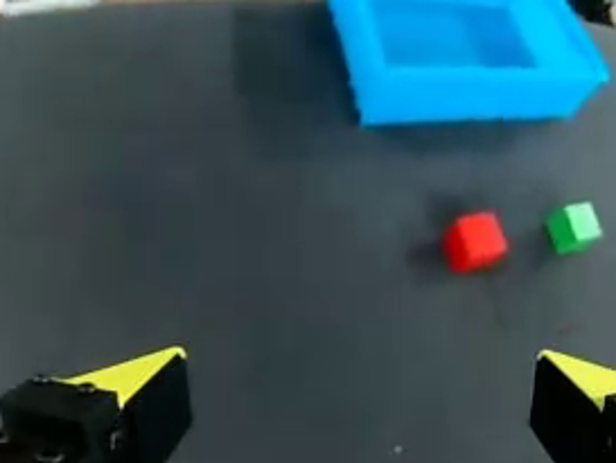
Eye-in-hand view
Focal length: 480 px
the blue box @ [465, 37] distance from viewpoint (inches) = 17.0
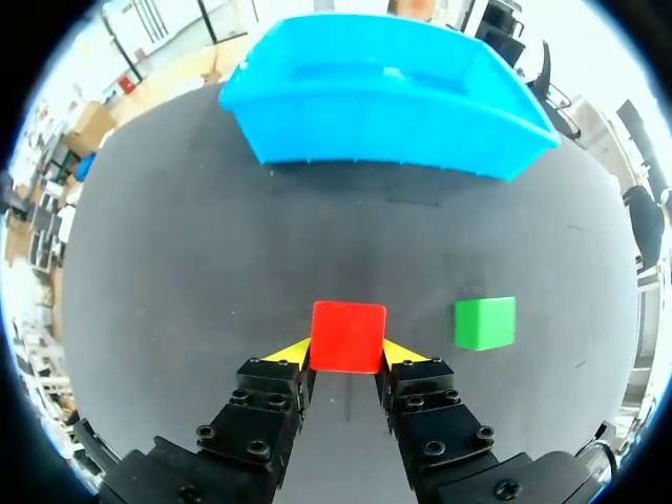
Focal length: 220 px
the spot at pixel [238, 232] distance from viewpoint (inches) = 5.5
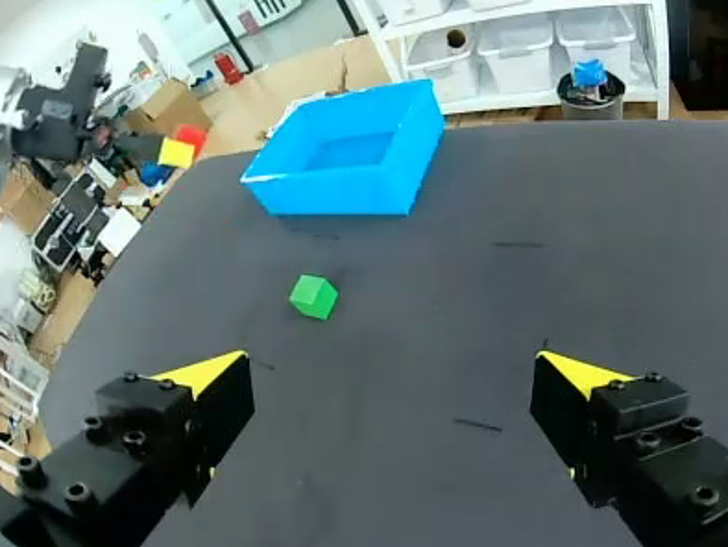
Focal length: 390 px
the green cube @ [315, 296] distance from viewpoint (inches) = 14.3
